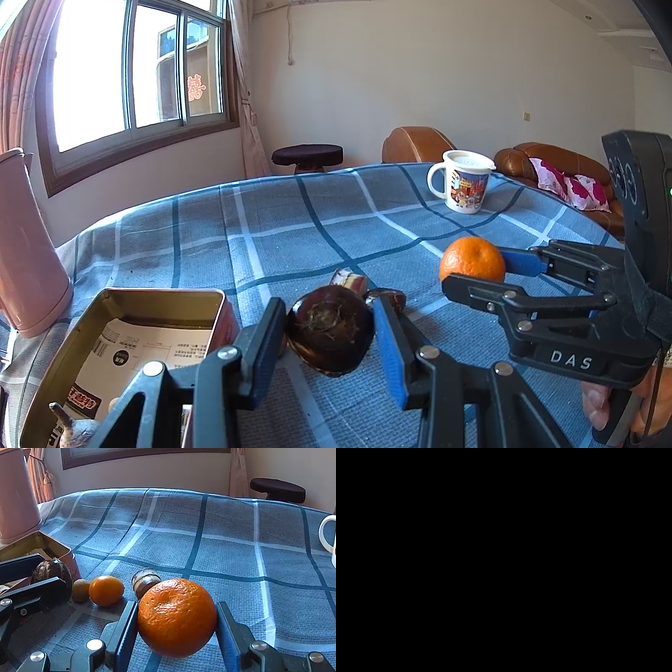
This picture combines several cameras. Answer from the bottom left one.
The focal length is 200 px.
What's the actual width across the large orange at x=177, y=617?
0.043 m
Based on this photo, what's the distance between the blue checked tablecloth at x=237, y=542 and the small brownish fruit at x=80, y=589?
0.262 m
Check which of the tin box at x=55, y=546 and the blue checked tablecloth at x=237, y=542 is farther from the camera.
the blue checked tablecloth
